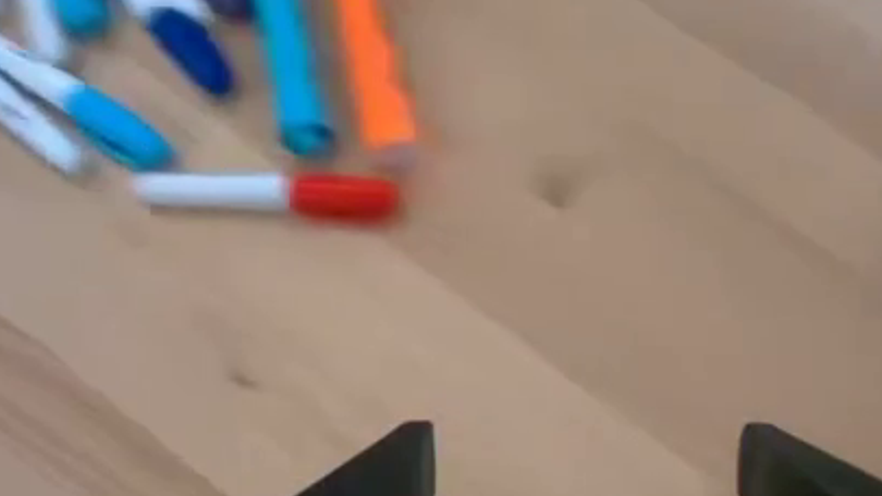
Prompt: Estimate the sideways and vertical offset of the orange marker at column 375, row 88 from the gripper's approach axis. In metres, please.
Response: left: 0.065m, up: 0.046m

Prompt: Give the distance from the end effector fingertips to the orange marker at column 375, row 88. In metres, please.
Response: roughly 0.184m

